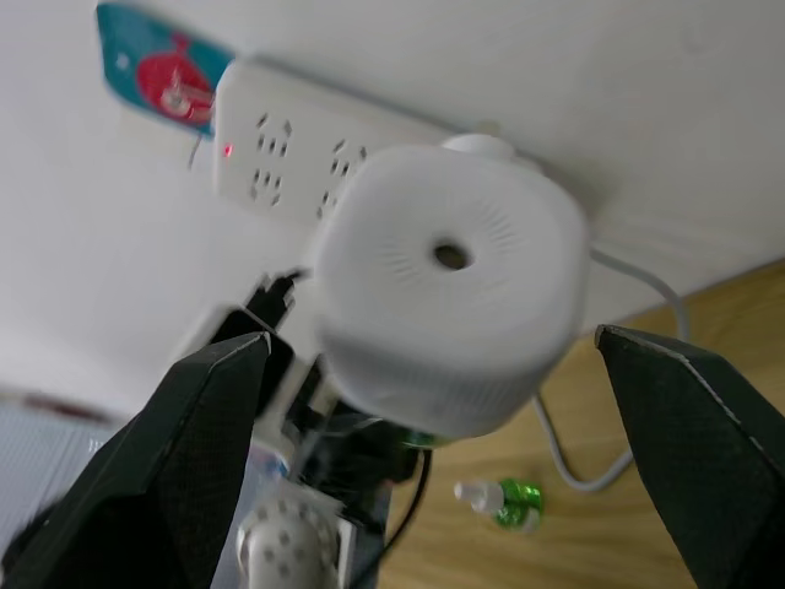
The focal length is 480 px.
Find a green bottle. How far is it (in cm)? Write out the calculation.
Location: (510, 500)
Endpoints: (472, 505), (541, 505)
Apparent span = 541 - 472 = 69 px
Real span ~ 6.2 cm
Depth = focal length * real span / apparent span = 480 * 6.2 / 69 = 43.1 cm
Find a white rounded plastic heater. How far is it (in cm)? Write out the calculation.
Location: (450, 257)
Endpoints: (319, 239), (576, 327)
Apparent span = sqrt((576 - 319)**2 + (327 - 239)**2) = 272 px
Real span ~ 5.5 cm
Depth = focal length * real span / apparent span = 480 * 5.5 / 272 = 9.7 cm
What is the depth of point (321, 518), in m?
0.233
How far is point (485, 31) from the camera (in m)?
0.209
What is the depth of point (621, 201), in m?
0.286
